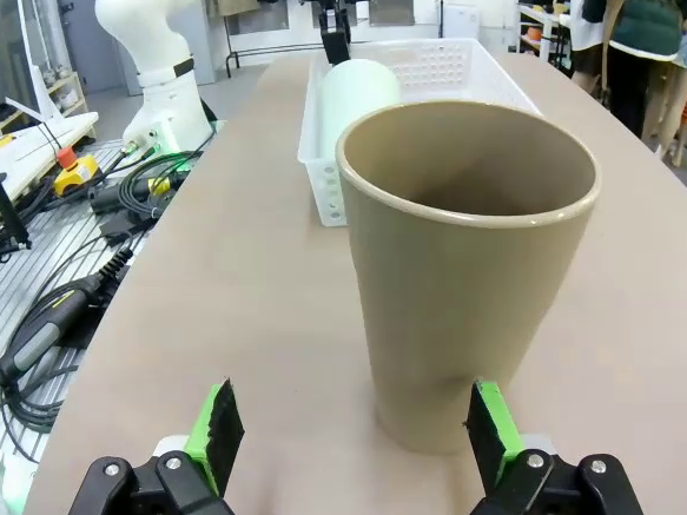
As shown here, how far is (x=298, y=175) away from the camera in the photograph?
438 mm

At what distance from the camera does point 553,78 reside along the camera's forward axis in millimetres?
684

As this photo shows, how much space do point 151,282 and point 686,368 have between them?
413 millimetres

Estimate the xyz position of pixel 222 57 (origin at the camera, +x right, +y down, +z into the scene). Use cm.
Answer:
(-115.1, -189.4, 364.2)

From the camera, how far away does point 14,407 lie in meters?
0.380

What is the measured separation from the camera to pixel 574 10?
5.564 ft

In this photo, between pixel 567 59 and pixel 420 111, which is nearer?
pixel 420 111

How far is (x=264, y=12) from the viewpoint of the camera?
3477 millimetres

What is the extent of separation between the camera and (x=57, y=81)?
7.874 feet

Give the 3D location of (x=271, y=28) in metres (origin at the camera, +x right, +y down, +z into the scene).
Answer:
(-0.680, -2.139, 3.586)

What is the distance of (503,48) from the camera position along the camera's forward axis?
11.569ft

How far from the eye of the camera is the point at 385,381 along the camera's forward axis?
0.576ft

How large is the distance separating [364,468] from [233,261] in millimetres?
199

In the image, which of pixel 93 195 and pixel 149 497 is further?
pixel 93 195

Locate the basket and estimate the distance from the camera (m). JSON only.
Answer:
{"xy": [493, 70], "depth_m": 0.435}

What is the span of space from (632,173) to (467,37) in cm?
359.0

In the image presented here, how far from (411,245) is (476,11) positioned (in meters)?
3.977

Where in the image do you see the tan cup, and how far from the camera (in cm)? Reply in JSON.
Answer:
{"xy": [469, 276], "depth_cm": 11.0}

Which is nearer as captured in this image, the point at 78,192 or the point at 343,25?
the point at 343,25
